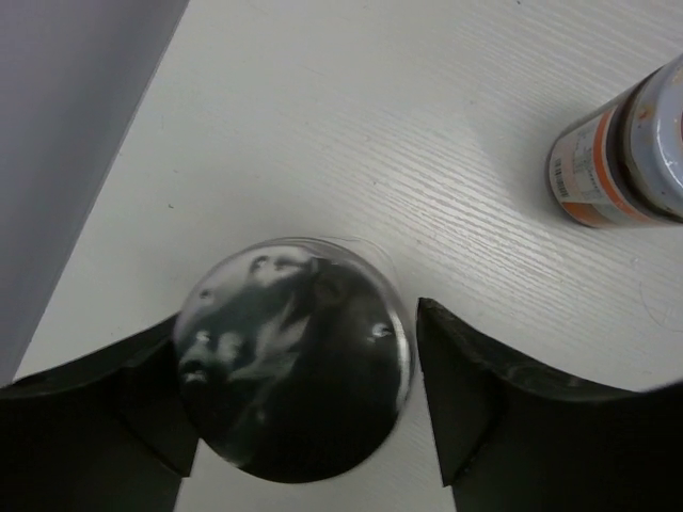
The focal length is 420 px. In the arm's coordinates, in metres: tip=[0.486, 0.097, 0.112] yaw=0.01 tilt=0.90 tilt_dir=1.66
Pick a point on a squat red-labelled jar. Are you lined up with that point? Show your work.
Squat red-labelled jar: pixel (615, 164)
Spot straight below the gripper: (318, 307)
Offset right in the picture ≈ 0.110 m
Offset up in the picture ≈ 0.052 m
Picture right, in the arm's axes = (cos(yaw), sin(yaw)) = (cos(0.01), sin(0.01)) = (1.000, 0.010)
Picture up, in the arm's axes = (-sin(yaw), cos(yaw)) = (-0.010, 1.000)
Move = offset right * picture right + offset up * picture up = 0.110 * (1.000, 0.010) + 0.052 * (-0.010, 1.000) = (0.109, 0.053) m
New position = tip + move = (0.486, 0.097) + (0.109, 0.053) = (0.595, 0.150) m
Distance to move = sqrt(0.109^2 + 0.053^2) = 0.121 m
Lined up (within 0.02 m)? 0.121 >= 0.02, so no
